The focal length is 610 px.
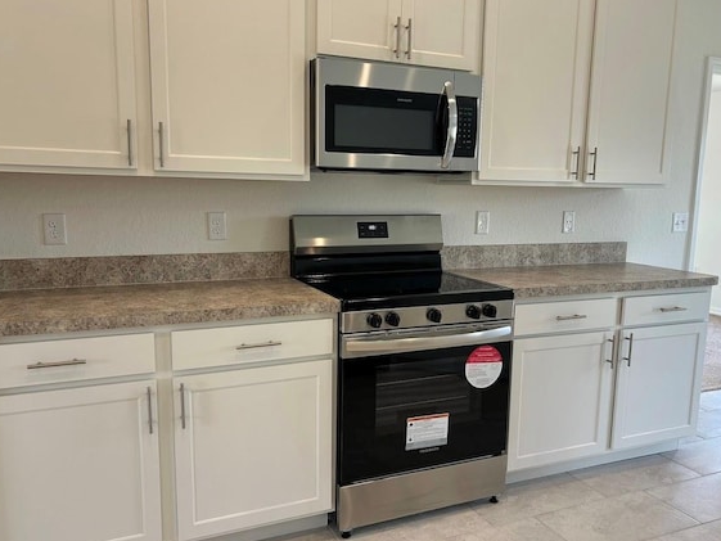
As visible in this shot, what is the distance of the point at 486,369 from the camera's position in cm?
249

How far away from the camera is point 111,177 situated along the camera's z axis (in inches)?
95.9

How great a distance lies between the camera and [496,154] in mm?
2742

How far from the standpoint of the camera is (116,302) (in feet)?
6.95

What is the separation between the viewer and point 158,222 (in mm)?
2525

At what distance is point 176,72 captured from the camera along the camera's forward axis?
2.16 metres

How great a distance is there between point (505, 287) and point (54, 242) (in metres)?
1.80

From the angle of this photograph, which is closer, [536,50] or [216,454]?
[216,454]

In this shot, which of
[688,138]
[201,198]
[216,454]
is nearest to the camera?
[216,454]

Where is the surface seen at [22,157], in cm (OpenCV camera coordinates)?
(-110, -37, 203)

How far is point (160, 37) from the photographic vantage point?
2.13 metres

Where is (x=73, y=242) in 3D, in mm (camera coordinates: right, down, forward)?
(-1118, -110, 2409)

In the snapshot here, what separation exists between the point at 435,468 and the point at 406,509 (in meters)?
0.20

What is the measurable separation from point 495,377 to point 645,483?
102cm

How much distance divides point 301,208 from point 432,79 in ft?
2.58

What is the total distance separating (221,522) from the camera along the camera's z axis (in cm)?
217

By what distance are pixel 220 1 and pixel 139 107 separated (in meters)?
0.47

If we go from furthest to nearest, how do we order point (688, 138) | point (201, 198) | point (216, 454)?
point (688, 138), point (201, 198), point (216, 454)

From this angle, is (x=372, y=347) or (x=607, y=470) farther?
(x=607, y=470)

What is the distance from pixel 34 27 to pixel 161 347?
1.10 metres

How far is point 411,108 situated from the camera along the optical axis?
251cm

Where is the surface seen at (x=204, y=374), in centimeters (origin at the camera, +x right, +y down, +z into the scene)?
(-53, 35, 207)

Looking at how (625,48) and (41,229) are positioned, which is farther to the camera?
(625,48)
